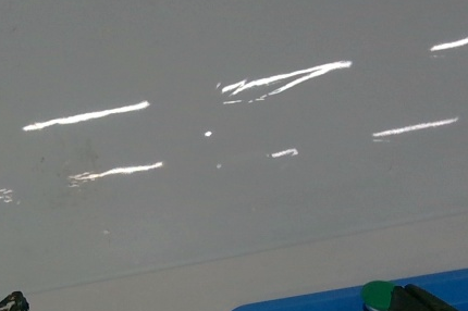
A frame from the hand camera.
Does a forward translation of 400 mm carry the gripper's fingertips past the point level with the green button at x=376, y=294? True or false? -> True
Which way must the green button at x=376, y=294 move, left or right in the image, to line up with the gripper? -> Left
